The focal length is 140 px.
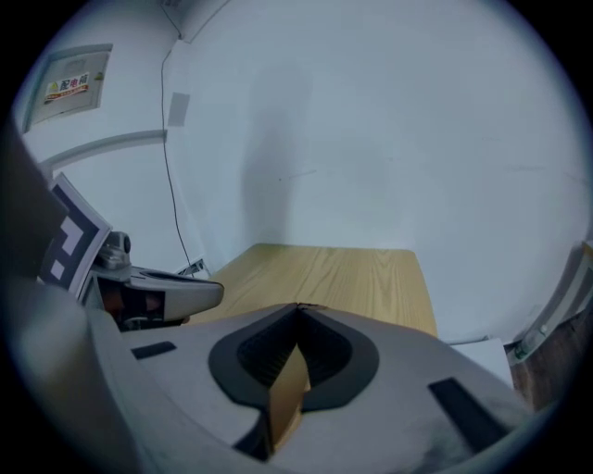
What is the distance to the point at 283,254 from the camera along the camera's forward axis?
483 mm

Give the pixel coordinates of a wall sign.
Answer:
(69, 86)

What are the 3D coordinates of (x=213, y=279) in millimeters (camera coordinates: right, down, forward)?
(-283, 150, 419)

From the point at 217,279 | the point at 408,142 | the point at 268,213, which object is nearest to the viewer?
the point at 408,142

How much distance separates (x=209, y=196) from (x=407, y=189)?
837 millimetres

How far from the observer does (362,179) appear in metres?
0.326

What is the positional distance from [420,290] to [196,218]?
108.0 cm

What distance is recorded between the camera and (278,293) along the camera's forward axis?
1.026 ft

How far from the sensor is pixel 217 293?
14.5 cm

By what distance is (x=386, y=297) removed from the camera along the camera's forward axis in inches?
9.04

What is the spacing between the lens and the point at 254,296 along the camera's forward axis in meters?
0.317

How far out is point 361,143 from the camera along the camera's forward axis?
0.290 meters

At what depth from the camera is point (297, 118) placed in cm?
33.1

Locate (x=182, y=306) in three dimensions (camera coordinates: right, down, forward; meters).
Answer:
(-0.107, 0.067, 0.100)

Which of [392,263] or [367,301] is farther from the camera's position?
[392,263]

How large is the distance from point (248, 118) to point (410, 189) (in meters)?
0.545

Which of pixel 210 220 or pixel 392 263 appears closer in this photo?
pixel 392 263

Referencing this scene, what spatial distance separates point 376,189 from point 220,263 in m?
0.954
